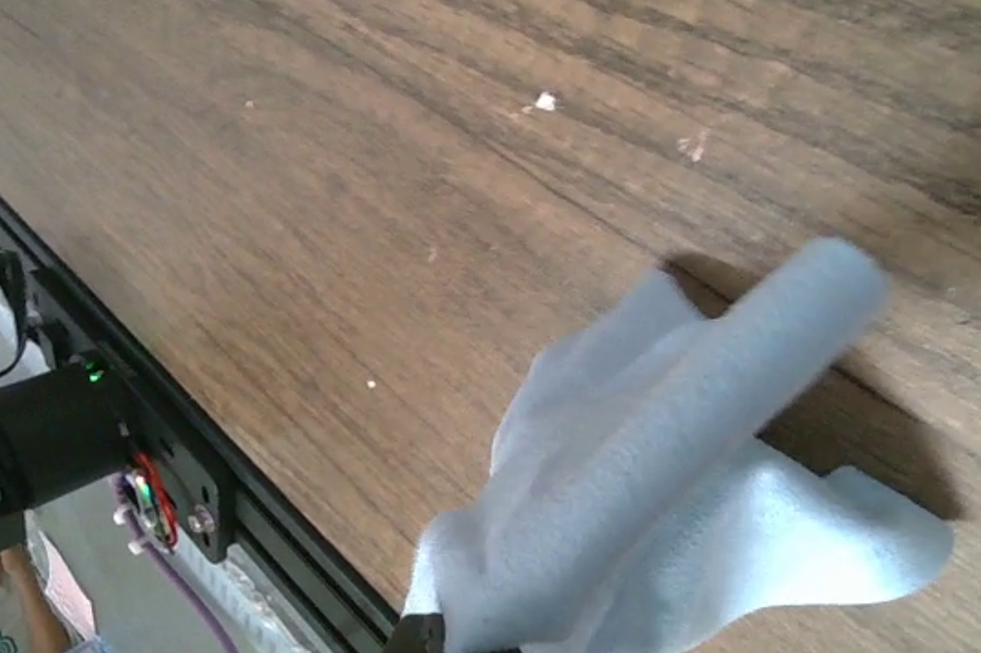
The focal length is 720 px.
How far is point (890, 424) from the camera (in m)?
0.125
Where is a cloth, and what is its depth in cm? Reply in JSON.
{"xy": [635, 521], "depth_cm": 9.5}
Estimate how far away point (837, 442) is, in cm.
13.3
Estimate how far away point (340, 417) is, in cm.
25.1
